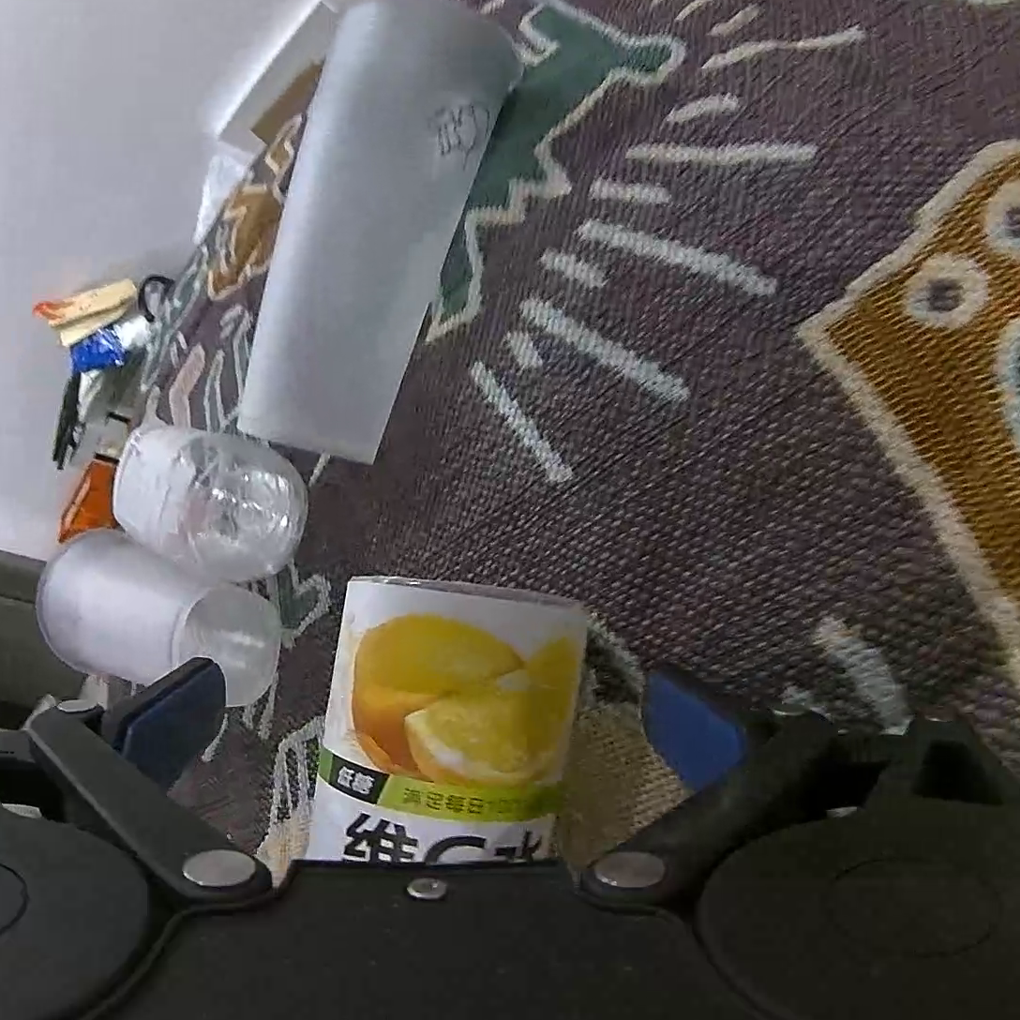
the ribbed cup at [211, 509] real width (centimeters):
6
3D dist the ribbed cup at [211, 509] to the tall frosted cup at [368, 255] (centimeters):
12
Euclidean distance the small cup at [153, 613] to the lemon-print cup at [455, 714] (centimeters):
21
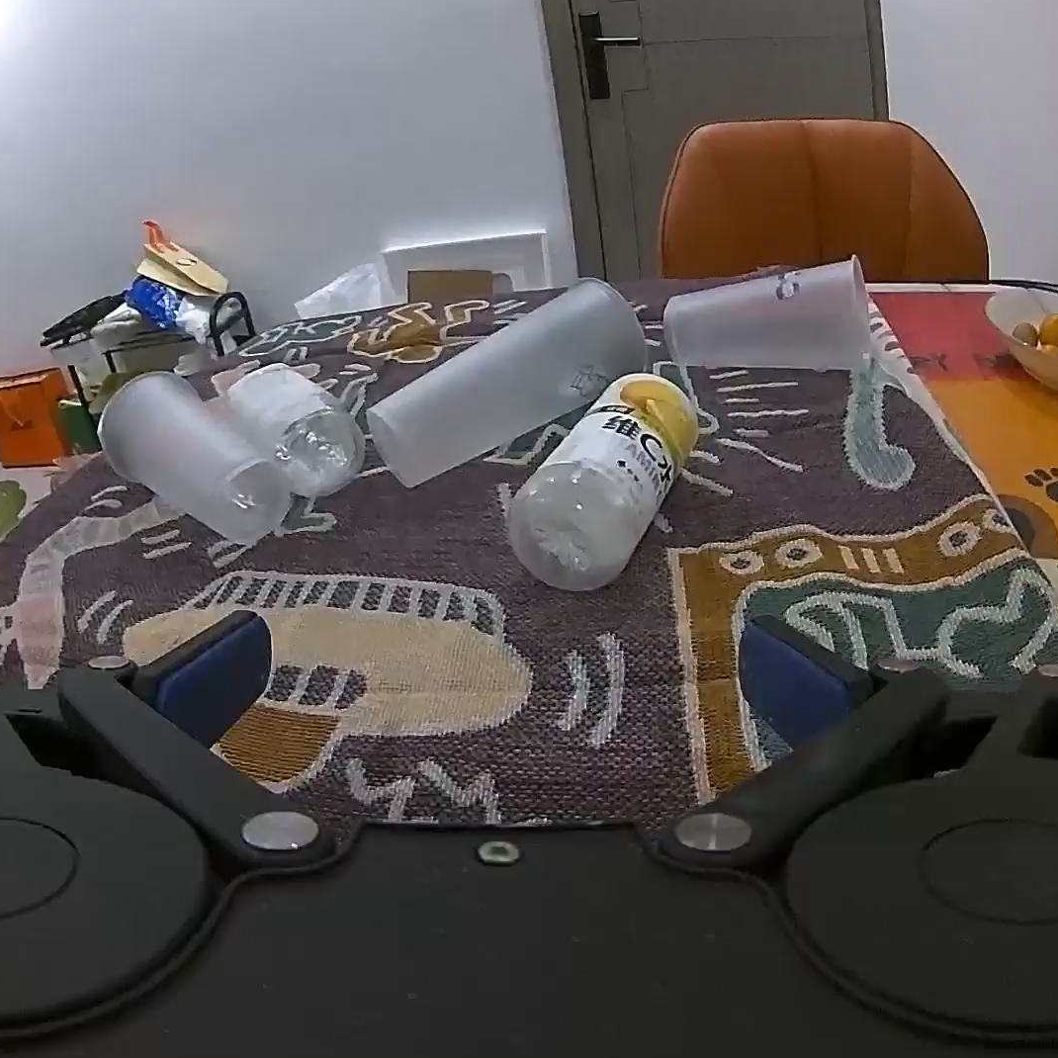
the yellow-labelled bottle at [603, 480] real width (centimeters):
6
3D dist the yellow-labelled bottle at [603, 480] to the orange chair at [826, 200] (centimeters):
78
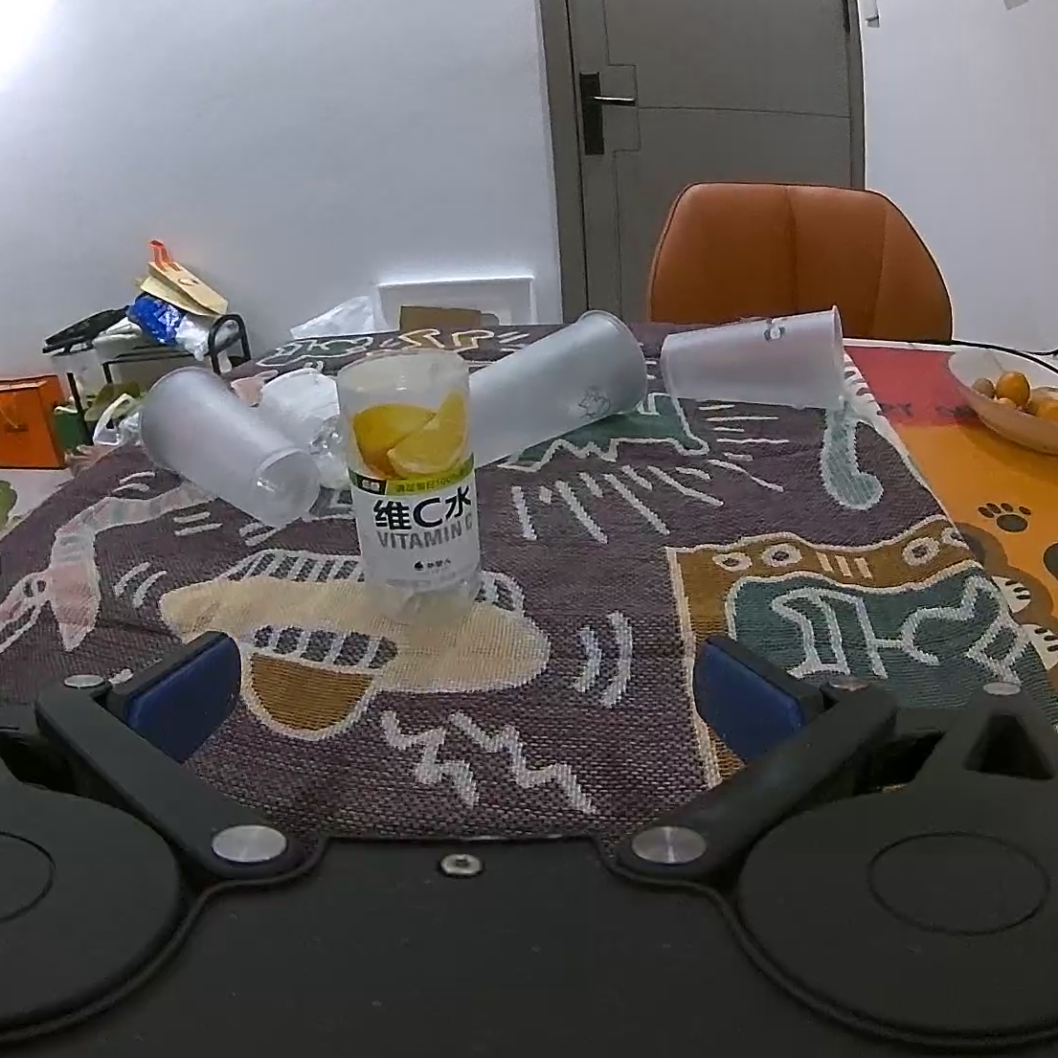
the frosted tumblers at [230, 443] real width (centimeters):
7
3D dist the lemon vitamin-C label at [414, 490] to the frosted tumblers at [230, 443] (centimeters):
20
